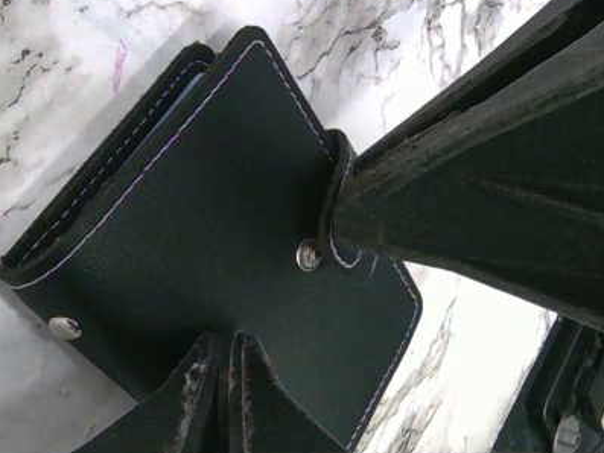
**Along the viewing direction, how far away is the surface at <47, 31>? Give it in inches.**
It's roughly 5.1 inches from the lens.

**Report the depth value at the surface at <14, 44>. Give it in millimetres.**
125 millimetres from the camera.

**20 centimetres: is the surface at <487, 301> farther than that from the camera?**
Yes

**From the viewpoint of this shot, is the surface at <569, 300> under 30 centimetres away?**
Yes

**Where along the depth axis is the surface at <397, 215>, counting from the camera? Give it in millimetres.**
The camera is 143 millimetres from the surface at <397, 215>.

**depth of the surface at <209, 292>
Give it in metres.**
Approximately 0.146 metres.

